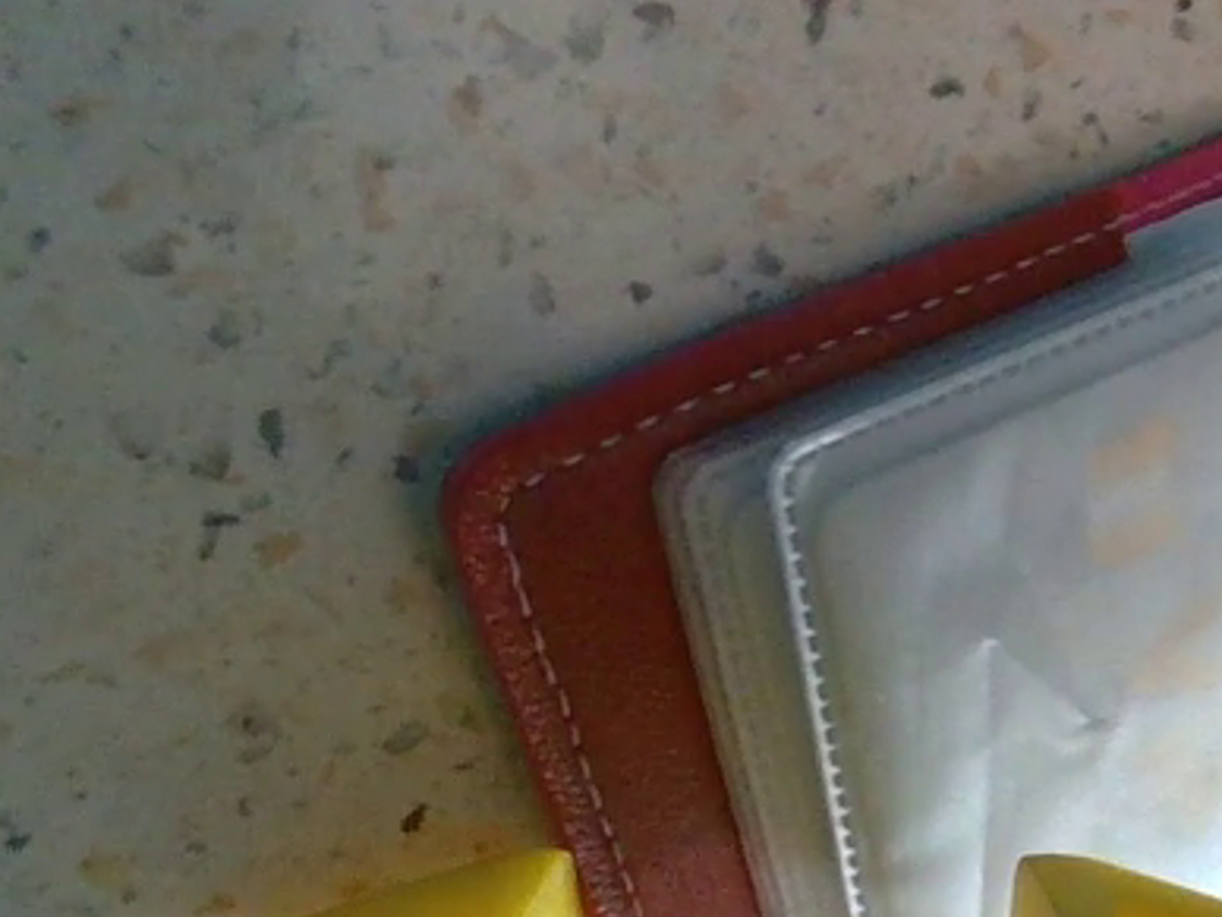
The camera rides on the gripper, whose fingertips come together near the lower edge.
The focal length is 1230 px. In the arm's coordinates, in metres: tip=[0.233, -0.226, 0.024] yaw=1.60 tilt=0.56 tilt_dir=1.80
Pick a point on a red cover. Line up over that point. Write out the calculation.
Red cover: at (606, 657)
Going straight down, the gripper lands at: (758, 874)
Offset right in the picture ≈ -0.010 m
Offset up in the picture ≈ 0.020 m
Picture right, in the arm's axes = (cos(yaw), sin(yaw)) = (cos(1.60), sin(1.60)) = (-0.029, 1.000)
Picture up, in the arm's axes = (-sin(yaw), cos(yaw)) = (-1.000, -0.029)
Move = offset right × picture right + offset up × picture up = -0.010 × (-0.029, 1.000) + 0.020 × (-1.000, -0.029) = (-0.020, -0.011) m
Goal = tip + move = (0.233, -0.226) + (-0.020, -0.011) = (0.213, -0.237) m
Length of the move = √((-0.020)² + (-0.011)²) = 0.023 m
Lined up before moving (within 0.02 m)? 0.023 ≥ 0.02, so no
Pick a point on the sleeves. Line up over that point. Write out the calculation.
Sleeves: at (1094, 625)
Going straight down, the gripper lands at: (758, 874)
Offset right in the picture ≈ 0.029 m
Offset up in the picture ≈ 0.016 m
Picture right, in the arm's axes = (cos(yaw), sin(yaw)) = (cos(1.60), sin(1.60)) = (-0.029, 1.000)
Picture up, in the arm's axes = (-sin(yaw), cos(yaw)) = (-1.000, -0.029)
Move = offset right × picture right + offset up × picture up = 0.029 × (-0.029, 1.000) + 0.016 × (-1.000, -0.029) = (-0.017, 0.029) m
Goal = tip + move = (0.233, -0.226) + (-0.017, 0.029) = (0.216, -0.197) m
Length of the move = √((-0.017)² + 0.029²) = 0.034 m
Lined up before moving (within 0.02 m)? 0.034 ≥ 0.02, so no
